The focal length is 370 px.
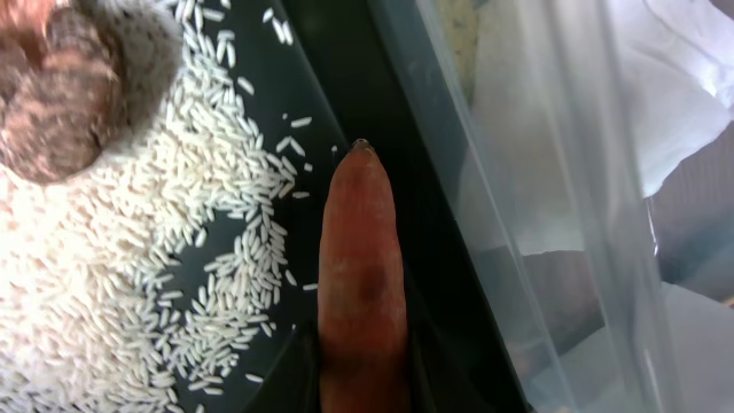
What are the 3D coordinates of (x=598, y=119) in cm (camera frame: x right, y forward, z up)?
(8.5, 13.7, 3.2)

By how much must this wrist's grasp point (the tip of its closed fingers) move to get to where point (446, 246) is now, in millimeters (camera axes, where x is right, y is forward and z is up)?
(32, 57, 18)

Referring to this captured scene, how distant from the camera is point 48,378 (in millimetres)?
120

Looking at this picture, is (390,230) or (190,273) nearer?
(390,230)

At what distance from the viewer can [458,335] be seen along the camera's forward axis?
0.536ft

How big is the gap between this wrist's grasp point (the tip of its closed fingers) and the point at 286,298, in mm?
53

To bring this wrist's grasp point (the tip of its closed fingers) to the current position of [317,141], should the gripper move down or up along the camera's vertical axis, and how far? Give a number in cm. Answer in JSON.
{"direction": "up", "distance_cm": 5.6}

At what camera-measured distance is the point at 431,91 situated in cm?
13.2

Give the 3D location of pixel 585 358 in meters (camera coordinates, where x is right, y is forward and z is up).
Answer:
(0.118, 0.202, -0.083)

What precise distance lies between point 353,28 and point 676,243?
20.6 cm

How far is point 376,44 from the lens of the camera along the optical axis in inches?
4.86

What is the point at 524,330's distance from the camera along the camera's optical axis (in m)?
0.182

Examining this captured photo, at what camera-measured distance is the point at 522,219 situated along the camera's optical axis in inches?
6.00

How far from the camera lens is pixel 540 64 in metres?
0.130

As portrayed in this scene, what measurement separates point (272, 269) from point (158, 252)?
0.037 metres

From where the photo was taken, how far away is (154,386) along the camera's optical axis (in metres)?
0.131

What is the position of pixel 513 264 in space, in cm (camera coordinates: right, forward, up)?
(6.5, 16.8, -2.6)

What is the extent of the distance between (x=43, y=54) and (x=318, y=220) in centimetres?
8.6

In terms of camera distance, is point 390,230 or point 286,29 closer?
point 390,230

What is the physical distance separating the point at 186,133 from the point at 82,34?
0.126ft

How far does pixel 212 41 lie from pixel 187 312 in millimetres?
90

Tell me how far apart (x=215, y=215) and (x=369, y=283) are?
0.214ft

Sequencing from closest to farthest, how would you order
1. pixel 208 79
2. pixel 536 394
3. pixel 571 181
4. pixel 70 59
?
pixel 70 59
pixel 208 79
pixel 571 181
pixel 536 394

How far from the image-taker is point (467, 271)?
0.158 meters

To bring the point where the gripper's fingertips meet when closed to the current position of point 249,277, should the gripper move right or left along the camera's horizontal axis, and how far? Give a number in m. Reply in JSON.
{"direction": "left", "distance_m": 0.042}

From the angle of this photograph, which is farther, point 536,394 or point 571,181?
point 536,394

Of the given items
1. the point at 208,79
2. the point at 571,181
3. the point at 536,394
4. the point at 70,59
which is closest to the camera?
the point at 70,59
